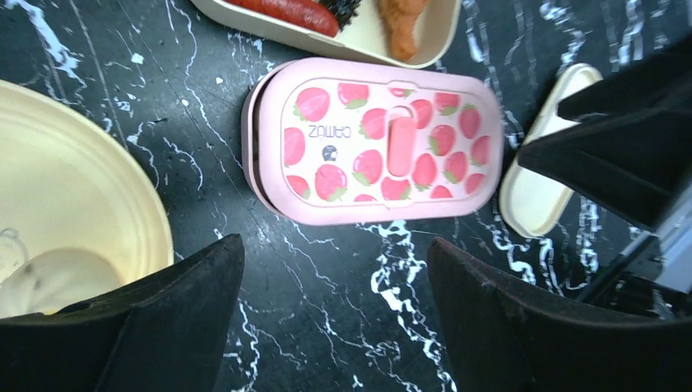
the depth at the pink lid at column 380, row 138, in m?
0.23 meters from the camera.

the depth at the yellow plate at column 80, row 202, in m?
0.21 meters from the camera.

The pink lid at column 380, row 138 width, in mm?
I'd say 101 millimeters.

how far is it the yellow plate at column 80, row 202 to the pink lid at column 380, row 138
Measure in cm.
It comes to 19 centimeters.

